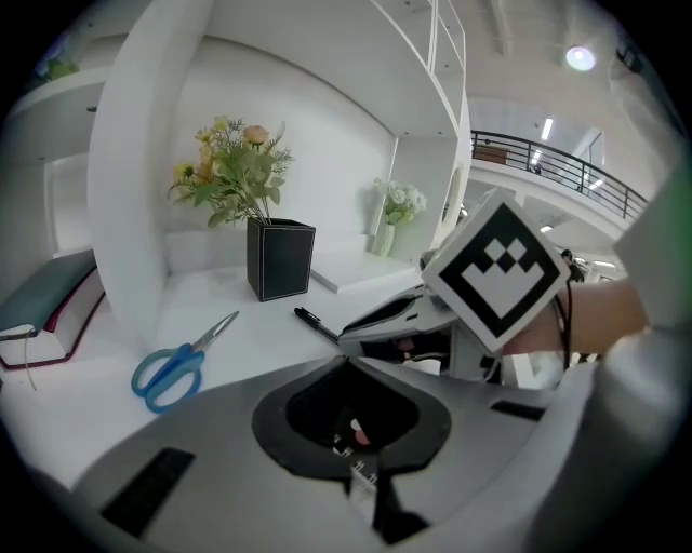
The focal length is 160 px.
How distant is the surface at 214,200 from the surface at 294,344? 265 millimeters
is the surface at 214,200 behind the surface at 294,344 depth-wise yes
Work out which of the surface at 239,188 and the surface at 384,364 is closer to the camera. the surface at 384,364
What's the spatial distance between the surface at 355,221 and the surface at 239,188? 431 millimeters
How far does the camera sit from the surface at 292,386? 64 millimeters
